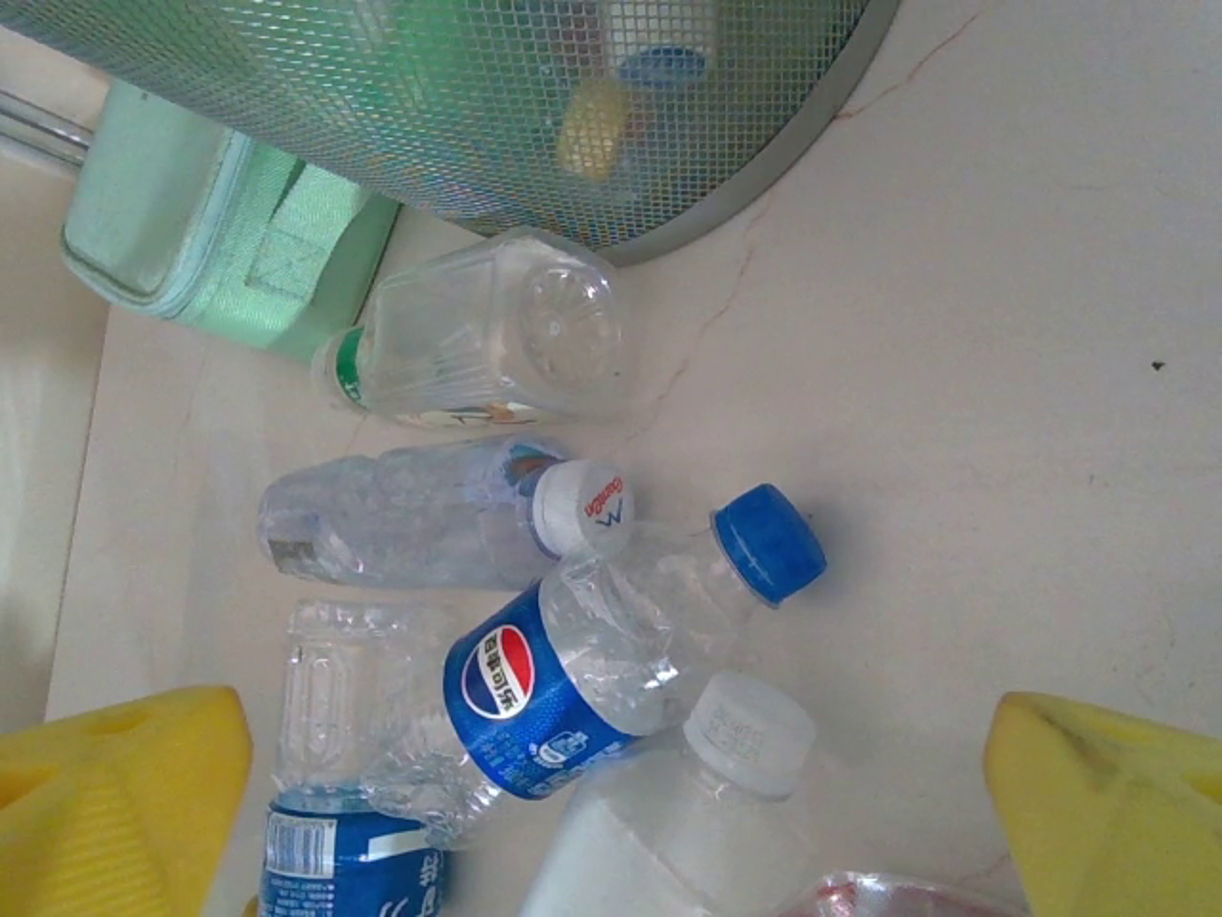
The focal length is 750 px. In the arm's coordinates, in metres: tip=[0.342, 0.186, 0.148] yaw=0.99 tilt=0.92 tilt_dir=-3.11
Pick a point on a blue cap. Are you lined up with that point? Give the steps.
Blue cap: at (770, 543)
Spot straight below the gripper: (925, 683)
Gap right in the picture ~ -0.027 m
Gap up in the picture ~ 0.036 m
Picture right, in the arm's axes = (cos(yaw), sin(yaw)) = (cos(0.99), sin(0.99)) = (0.549, 0.836)
Picture up, in the arm's axes = (-sin(yaw), cos(yaw)) = (-0.836, 0.549)
Move = gap right * picture right + gap up * picture up = -0.027 * (0.549, 0.836) + 0.036 * (-0.836, 0.549) = (-0.045, -0.003) m
Target = tip + move = (0.342, 0.186) + (-0.045, -0.003) = (0.297, 0.183) m
Length of the move = sqrt((-0.045)**2 + (-0.003)**2) = 0.045 m
Lined up (within 0.02 m)? 0.045 >= 0.02, so no
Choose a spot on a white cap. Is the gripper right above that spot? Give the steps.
White cap: at (749, 730)
Spot straight below the gripper: (925, 683)
Gap right in the picture ~ -0.032 m
Gap up in the picture ~ -0.010 m
Picture right, in the arm's axes = (cos(yaw), sin(yaw)) = (cos(0.99), sin(0.99)) = (0.549, 0.836)
Picture up, in the arm's axes = (-sin(yaw), cos(yaw)) = (-0.836, 0.549)
Move = gap right * picture right + gap up * picture up = -0.032 * (0.549, 0.836) + (-0.010) * (-0.836, 0.549) = (-0.009, -0.032) m
Target = tip + move = (0.342, 0.186) + (-0.009, -0.032) = (0.333, 0.154) m
Length of the move = sqrt((-0.009)**2 + (-0.032)**2) = 0.033 m
Lined up (within 0.02 m)? 0.033 >= 0.02, so no
